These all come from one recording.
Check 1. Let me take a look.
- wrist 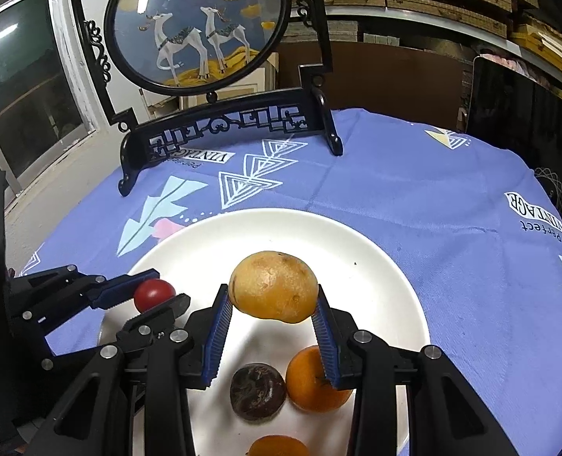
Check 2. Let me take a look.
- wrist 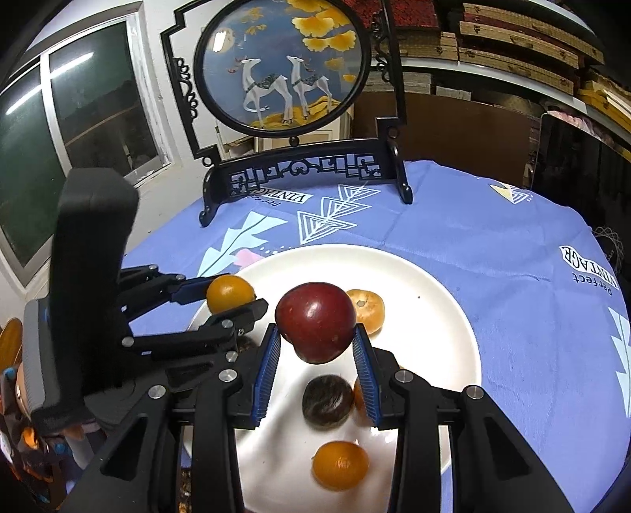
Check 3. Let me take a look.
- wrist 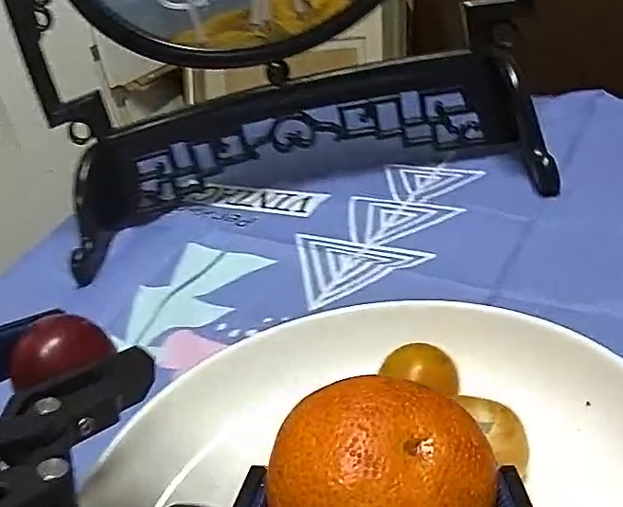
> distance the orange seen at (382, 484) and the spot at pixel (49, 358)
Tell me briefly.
Approximately 11.3 cm.
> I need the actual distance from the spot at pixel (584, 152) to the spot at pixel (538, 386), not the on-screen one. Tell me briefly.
~27.8 cm
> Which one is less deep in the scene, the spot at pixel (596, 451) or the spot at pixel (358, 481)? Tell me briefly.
The spot at pixel (358, 481), it seems.
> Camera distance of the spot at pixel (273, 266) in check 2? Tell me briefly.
25.8 cm.
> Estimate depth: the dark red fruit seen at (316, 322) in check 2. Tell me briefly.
Looks like 9.9 cm.
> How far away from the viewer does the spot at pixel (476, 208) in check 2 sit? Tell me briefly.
It's about 33.8 cm away.
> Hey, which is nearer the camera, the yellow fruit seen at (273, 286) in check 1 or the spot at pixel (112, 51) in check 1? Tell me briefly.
Looks like the yellow fruit seen at (273, 286) in check 1.
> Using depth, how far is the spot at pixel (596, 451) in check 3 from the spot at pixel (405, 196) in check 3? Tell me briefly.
I'd say 26.8 cm.
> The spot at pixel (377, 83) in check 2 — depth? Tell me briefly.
The depth is 87.3 cm.
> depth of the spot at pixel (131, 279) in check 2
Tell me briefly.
I'd say 13.9 cm.
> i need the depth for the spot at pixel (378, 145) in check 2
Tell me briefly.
It's 38.6 cm away.
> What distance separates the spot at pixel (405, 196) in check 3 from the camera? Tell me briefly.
43.6 cm or so.
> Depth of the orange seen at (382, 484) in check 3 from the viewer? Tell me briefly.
Looks like 9.1 cm.
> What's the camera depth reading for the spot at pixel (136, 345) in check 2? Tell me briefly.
I'd say 9.1 cm.
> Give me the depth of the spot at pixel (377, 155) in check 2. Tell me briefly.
Looks like 40.1 cm.
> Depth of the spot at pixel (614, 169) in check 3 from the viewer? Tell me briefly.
Looks like 40.3 cm.
